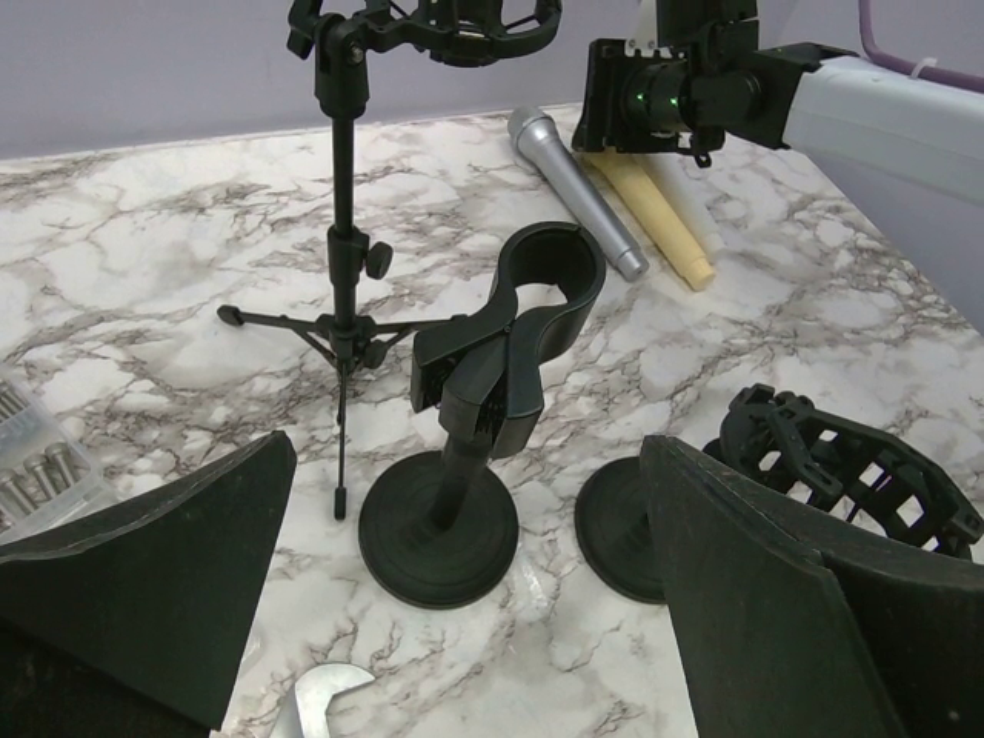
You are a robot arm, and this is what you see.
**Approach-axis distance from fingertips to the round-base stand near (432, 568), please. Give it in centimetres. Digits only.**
7.2

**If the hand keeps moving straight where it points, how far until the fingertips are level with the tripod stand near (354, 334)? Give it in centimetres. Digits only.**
20.4

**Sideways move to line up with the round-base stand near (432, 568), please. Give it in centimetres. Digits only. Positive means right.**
-3.4

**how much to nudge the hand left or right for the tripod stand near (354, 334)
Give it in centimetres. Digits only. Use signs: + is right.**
-9.0

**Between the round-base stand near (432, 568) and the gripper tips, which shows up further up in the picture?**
the gripper tips

